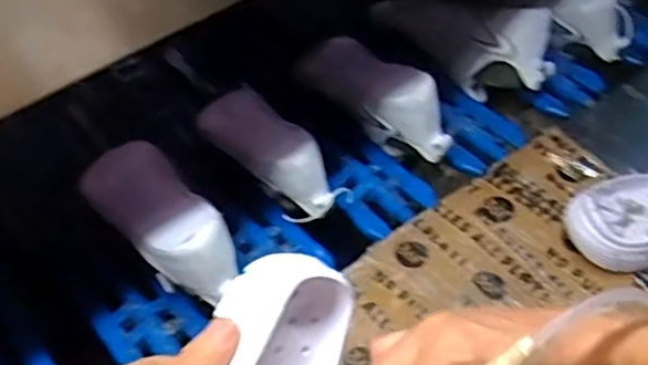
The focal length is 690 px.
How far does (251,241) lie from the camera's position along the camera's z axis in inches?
29.07

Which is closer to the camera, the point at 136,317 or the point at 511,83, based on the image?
the point at 136,317

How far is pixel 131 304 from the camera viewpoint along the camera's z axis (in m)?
0.70

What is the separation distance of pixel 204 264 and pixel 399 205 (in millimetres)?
238

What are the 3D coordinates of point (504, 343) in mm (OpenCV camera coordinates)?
(91, 81, 341)

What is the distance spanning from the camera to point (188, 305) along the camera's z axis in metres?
0.70

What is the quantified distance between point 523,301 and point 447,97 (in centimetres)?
31.6

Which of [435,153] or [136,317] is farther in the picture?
[435,153]

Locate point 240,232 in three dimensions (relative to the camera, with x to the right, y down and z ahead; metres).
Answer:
(-0.089, 0.054, 0.742)

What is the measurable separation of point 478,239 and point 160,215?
0.31 meters

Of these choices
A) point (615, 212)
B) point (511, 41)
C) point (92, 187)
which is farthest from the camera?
point (511, 41)

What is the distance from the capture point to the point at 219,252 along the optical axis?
635 millimetres

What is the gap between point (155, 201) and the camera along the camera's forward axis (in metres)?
0.68

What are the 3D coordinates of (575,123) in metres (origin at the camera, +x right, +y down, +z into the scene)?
(0.291, -0.068, 0.801)

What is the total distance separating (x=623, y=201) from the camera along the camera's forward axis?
66.8 centimetres

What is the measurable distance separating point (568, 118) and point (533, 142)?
99 millimetres

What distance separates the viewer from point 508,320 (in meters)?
0.36

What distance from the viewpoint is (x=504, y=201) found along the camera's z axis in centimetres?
71.2

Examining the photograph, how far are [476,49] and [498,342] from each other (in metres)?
0.57

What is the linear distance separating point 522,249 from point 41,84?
18.04 inches

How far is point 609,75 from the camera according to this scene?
0.85 metres

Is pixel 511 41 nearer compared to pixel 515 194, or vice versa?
pixel 515 194

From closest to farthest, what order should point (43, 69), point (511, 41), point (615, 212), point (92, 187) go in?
point (43, 69), point (615, 212), point (92, 187), point (511, 41)
